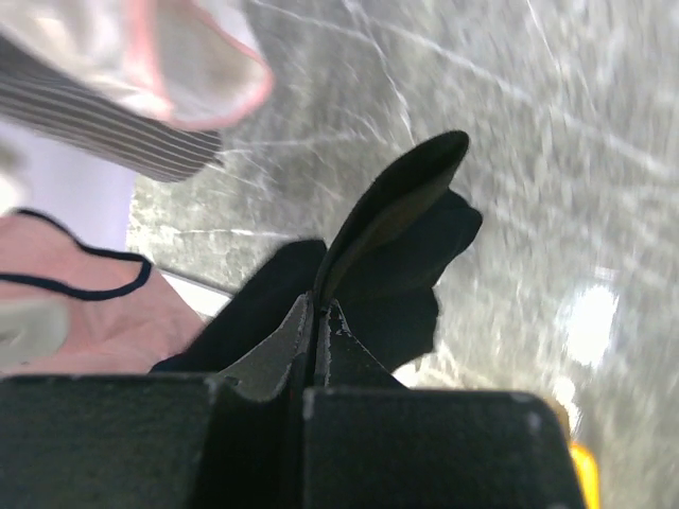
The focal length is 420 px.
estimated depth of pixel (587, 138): 0.385 m
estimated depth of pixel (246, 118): 0.502 m
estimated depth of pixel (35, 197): 0.460 m
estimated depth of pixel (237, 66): 0.278 m
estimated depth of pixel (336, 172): 0.468 m
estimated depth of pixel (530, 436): 0.031 m
